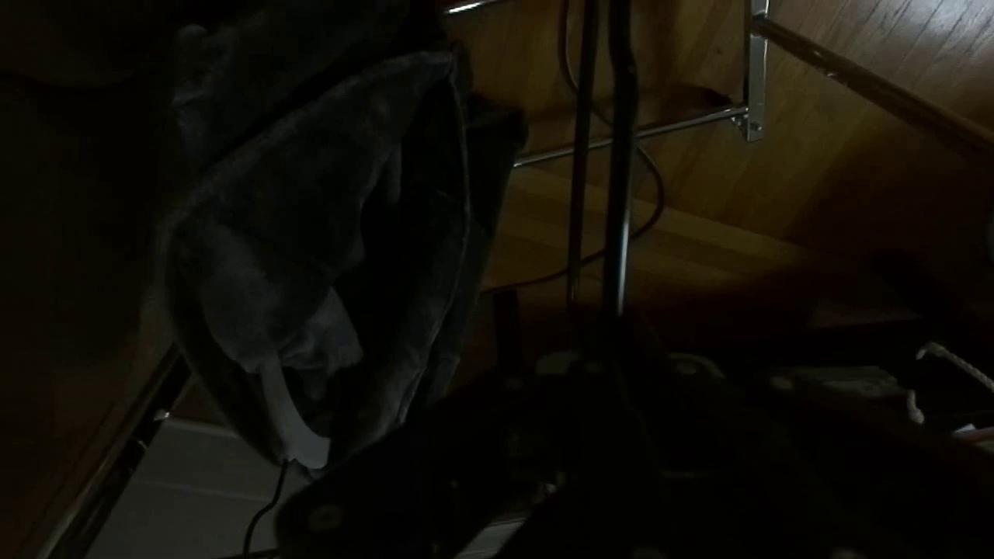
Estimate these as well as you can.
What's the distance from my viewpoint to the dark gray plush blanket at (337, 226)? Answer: roughly 391 mm
